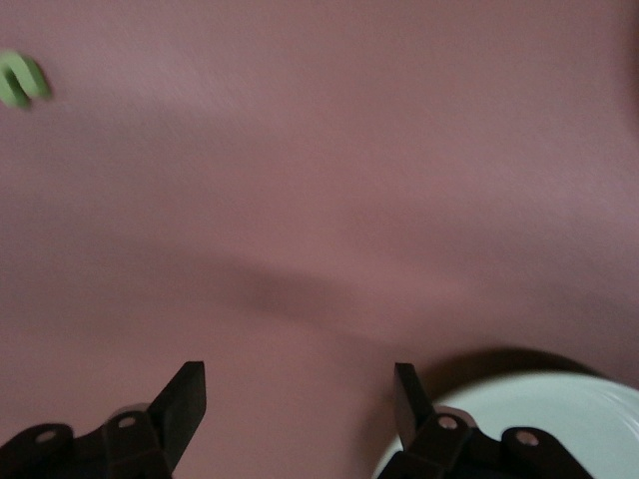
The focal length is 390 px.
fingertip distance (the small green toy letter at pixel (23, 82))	21.9 cm
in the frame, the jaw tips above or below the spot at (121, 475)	above
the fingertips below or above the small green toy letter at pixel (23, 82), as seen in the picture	below
